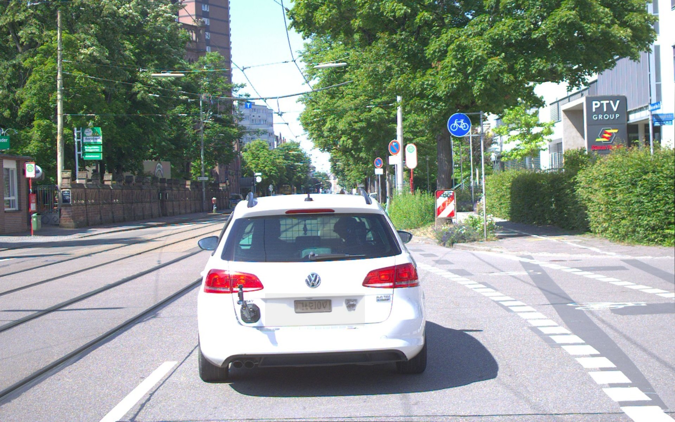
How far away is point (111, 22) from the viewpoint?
71468 millimetres

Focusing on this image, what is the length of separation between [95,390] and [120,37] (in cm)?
6595

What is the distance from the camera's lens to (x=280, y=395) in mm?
8635

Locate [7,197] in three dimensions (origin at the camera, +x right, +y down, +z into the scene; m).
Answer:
(-13.83, -0.41, 50.83)

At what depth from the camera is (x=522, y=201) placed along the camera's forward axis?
44.7 m

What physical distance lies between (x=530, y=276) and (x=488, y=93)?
11896 mm

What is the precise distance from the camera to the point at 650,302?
14.5 meters

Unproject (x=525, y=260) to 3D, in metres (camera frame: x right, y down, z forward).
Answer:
(3.67, 1.03, 23.19)

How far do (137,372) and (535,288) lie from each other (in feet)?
27.1

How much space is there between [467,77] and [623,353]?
1985 centimetres

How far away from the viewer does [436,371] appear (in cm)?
846

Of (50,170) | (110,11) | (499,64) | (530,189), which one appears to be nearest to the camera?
(499,64)

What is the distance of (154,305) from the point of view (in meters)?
16.5

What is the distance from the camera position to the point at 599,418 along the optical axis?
786 centimetres

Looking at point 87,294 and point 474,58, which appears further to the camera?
point 474,58

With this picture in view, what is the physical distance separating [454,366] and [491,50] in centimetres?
2130

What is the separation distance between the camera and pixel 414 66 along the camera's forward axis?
32.6m

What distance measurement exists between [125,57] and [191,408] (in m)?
66.0

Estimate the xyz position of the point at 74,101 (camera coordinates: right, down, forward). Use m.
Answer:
(-13.49, -5.38, 62.18)

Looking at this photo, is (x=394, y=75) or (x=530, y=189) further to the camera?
(x=530, y=189)

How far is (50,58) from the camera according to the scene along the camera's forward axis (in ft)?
217

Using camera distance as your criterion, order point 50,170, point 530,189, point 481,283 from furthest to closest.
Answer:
point 50,170, point 530,189, point 481,283

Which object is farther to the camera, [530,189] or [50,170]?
[50,170]
